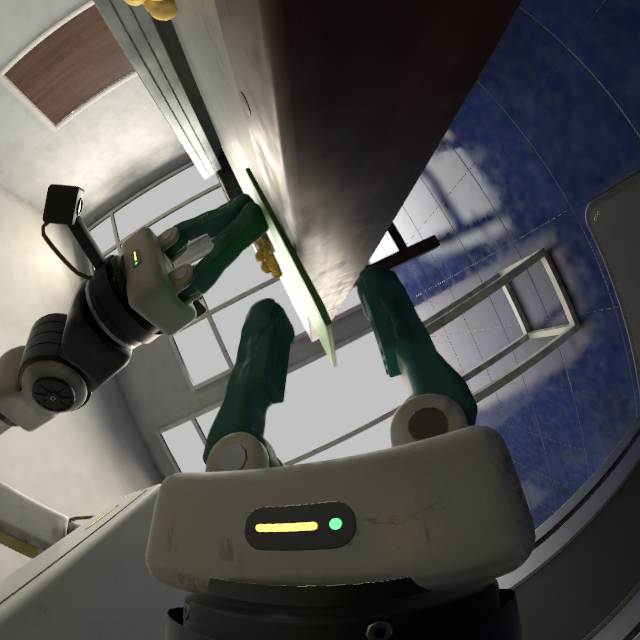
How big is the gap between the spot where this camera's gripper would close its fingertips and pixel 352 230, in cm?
3.9

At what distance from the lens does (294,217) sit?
3.75 inches

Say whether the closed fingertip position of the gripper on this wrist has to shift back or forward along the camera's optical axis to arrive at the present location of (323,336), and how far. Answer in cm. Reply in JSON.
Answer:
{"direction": "forward", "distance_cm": 3.3}

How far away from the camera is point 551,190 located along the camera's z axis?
59.7cm

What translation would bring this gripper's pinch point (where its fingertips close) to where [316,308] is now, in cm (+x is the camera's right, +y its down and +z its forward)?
(-0.3, 0.1, -0.8)

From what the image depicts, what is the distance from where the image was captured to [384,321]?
0.092 m

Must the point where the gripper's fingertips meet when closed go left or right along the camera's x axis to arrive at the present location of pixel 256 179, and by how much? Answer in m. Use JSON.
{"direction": "left", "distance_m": 0.039}

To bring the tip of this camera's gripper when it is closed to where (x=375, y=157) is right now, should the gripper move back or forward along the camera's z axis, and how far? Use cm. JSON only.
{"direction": "back", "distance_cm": 4.6}

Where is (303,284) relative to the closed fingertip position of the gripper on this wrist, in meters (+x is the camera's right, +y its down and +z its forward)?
(-0.009, -0.009, 0.002)

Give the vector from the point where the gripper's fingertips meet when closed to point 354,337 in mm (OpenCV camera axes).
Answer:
(324, 171, 2678)

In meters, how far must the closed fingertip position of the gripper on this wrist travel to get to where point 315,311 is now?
0.007

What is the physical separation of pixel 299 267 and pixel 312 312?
1.51 inches

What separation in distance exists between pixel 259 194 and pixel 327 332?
0.282 feet

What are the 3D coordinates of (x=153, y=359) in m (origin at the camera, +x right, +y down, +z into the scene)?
(-1.742, 0.413, 2.769)

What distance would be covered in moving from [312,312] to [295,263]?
0.038 metres

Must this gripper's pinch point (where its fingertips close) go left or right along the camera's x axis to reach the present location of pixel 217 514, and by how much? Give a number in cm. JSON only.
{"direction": "left", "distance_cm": 2.0}

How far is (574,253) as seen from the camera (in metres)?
0.618

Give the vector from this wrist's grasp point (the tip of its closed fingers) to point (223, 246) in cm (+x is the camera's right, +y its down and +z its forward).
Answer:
(-6.2, -4.1, 5.4)

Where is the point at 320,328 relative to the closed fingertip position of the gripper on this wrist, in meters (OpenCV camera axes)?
(-0.001, 0.010, 0.027)

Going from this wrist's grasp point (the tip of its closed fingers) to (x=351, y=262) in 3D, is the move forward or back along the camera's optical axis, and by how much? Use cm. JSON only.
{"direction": "forward", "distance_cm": 7.4}
